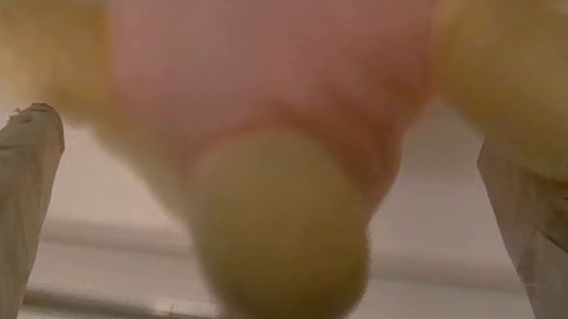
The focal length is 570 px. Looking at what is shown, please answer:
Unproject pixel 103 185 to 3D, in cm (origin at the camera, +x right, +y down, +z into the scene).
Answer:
(-6.0, 0.9, 18.4)

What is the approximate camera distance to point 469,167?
0.590 ft

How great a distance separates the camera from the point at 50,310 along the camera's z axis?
19.1 centimetres

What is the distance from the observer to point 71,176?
184mm

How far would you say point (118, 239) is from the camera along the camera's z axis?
188 mm

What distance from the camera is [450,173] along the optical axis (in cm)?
18.0

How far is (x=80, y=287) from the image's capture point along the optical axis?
190 mm

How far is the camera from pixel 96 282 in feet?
0.624

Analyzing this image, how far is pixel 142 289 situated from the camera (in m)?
0.190

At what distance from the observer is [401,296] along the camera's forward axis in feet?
0.615
